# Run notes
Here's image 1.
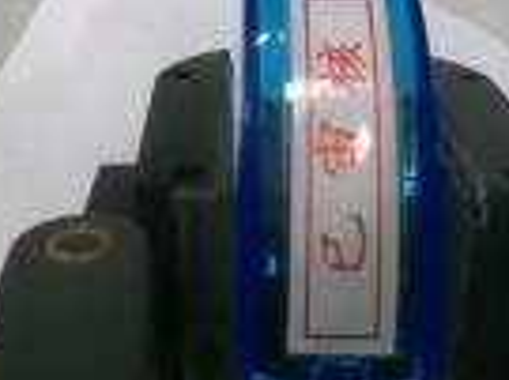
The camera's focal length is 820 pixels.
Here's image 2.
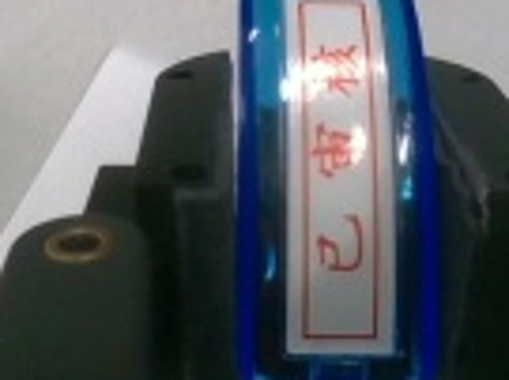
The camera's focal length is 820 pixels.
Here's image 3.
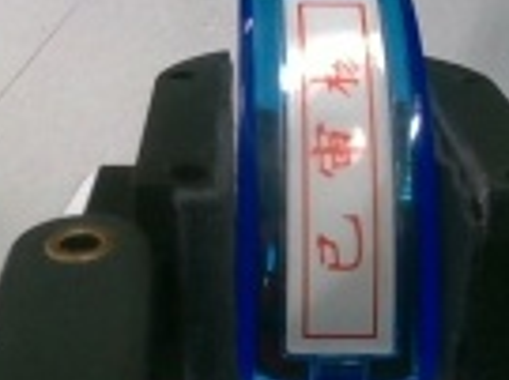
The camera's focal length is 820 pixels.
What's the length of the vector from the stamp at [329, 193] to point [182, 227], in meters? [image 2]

0.019 meters

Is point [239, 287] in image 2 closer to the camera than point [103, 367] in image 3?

no

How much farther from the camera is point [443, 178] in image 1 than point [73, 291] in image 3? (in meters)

0.022 meters

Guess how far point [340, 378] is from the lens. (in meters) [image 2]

0.097 meters

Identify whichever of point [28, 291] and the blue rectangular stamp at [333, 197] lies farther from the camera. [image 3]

the blue rectangular stamp at [333, 197]

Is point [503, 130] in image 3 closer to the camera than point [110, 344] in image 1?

no

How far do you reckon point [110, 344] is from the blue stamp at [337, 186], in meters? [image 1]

0.038 meters

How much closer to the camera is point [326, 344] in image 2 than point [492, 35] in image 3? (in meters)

0.255 meters

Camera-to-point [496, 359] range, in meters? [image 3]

0.091 meters

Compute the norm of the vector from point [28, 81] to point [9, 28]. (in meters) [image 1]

0.010 meters

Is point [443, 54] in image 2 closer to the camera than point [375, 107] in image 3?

no

